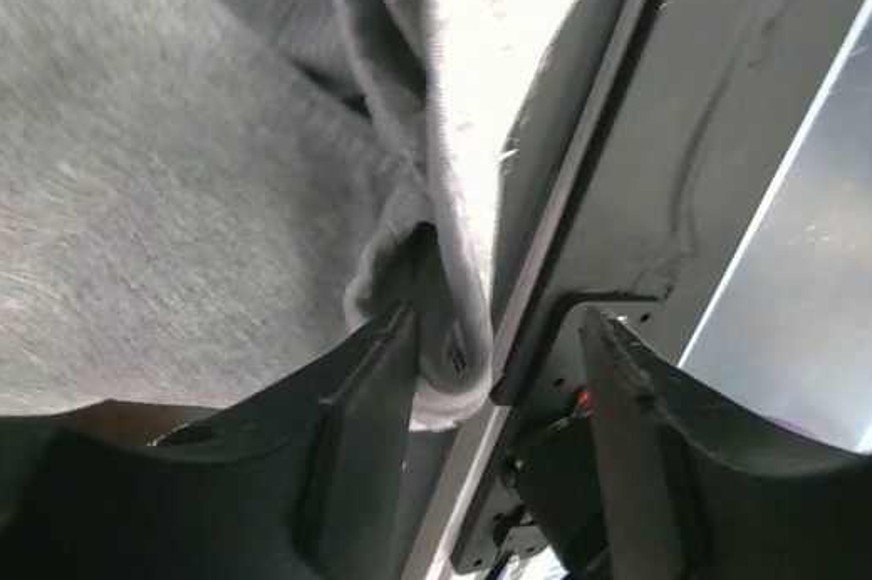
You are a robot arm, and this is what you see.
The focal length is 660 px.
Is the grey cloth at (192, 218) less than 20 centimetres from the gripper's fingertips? yes
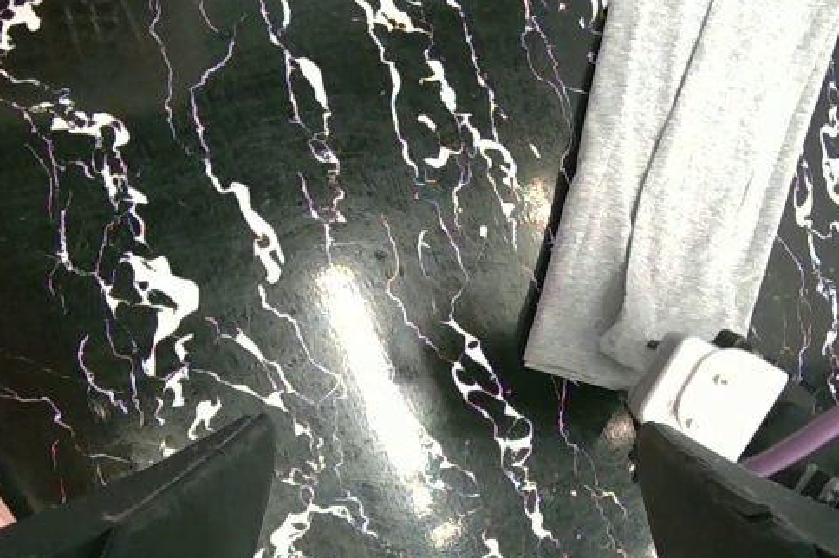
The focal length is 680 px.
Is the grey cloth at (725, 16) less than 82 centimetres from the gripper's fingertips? yes
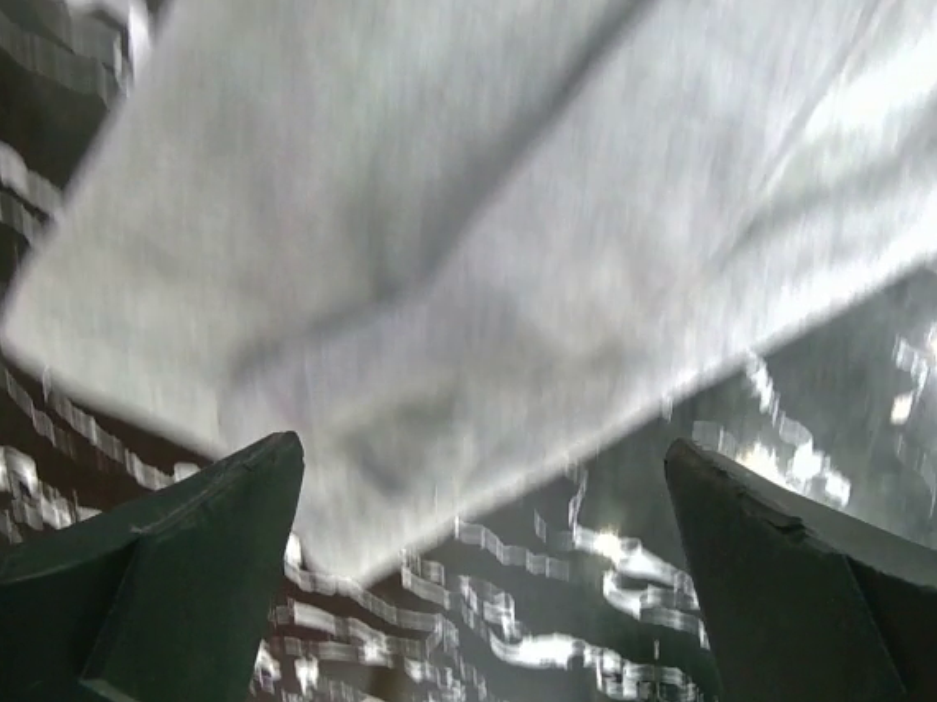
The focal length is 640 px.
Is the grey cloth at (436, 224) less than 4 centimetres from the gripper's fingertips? no
